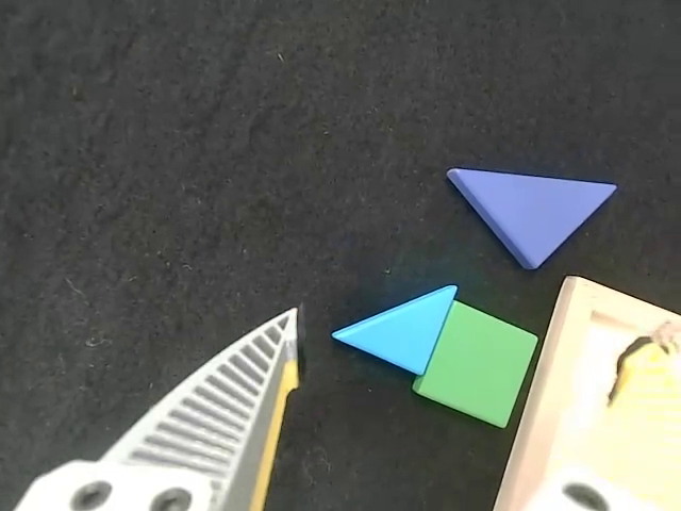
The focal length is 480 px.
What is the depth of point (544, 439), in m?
0.176
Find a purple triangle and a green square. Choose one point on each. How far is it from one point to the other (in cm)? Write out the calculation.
Purple triangle: pixel (532, 213), depth ≈ 17.5 cm
Green square: pixel (478, 365), depth ≈ 16.7 cm
Difference across the image ≈ 5.7 cm
Depth difference = 17.5 − 16.7 = 0.8 cm
Distance = √(difference across the image² + depth difference²) = √(5.7² + 0.8²) = 5.8 cm
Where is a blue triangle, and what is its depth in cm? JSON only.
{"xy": [399, 333], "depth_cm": 16.4}
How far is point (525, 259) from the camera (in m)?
0.175
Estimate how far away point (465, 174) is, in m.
0.173
